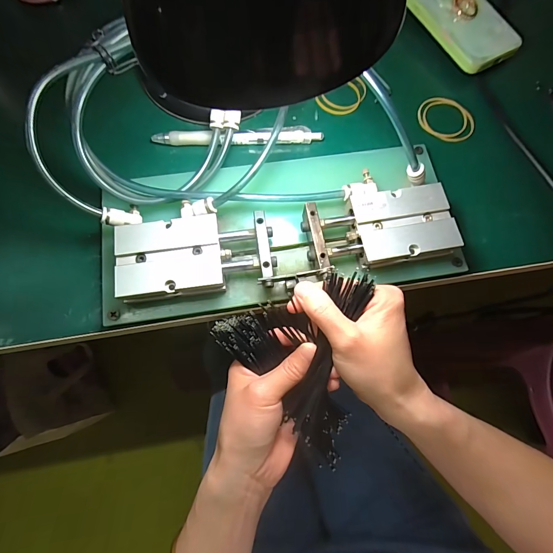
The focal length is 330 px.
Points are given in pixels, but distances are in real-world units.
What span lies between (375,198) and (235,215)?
11.1 centimetres

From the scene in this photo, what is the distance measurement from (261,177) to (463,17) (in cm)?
26.5

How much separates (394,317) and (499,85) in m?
0.28

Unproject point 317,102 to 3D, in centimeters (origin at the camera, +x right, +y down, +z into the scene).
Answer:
(3.9, -16.5, 31.2)

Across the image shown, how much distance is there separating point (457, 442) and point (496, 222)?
0.18 m

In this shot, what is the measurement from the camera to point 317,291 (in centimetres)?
22.6

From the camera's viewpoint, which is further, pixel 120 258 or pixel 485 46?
pixel 485 46

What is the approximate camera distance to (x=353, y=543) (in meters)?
0.40

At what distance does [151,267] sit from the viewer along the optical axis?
23.1 centimetres

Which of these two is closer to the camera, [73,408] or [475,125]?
[475,125]

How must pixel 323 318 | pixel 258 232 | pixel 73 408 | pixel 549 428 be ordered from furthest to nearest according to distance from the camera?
pixel 73 408
pixel 549 428
pixel 258 232
pixel 323 318

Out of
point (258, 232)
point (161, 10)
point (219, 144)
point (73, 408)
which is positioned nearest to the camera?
point (161, 10)

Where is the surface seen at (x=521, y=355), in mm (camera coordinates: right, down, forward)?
(456, 147, 610)

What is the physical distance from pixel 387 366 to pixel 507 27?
0.35m

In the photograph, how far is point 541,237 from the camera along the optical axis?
276 mm

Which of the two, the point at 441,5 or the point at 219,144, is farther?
the point at 441,5

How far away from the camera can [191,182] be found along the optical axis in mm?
263

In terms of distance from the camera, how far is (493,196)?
11.28 inches

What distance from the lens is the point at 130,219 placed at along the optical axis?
246 mm

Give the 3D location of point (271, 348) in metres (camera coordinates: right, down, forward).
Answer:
(-0.004, 0.055, 0.249)

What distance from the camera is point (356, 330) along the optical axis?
8.31 inches

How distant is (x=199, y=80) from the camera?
0.12 metres
